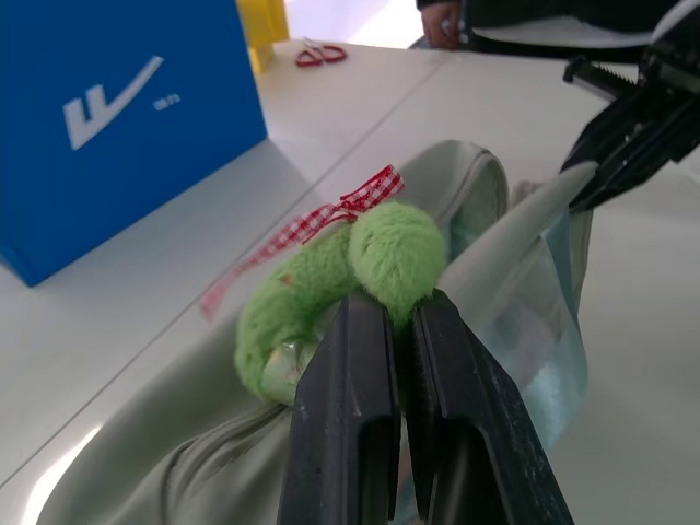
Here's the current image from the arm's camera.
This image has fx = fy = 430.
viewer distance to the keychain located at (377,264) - 85 mm
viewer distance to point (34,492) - 260 mm
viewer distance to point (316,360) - 69 mm
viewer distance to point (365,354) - 67 mm
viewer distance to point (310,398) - 64 mm
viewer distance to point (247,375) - 111 mm
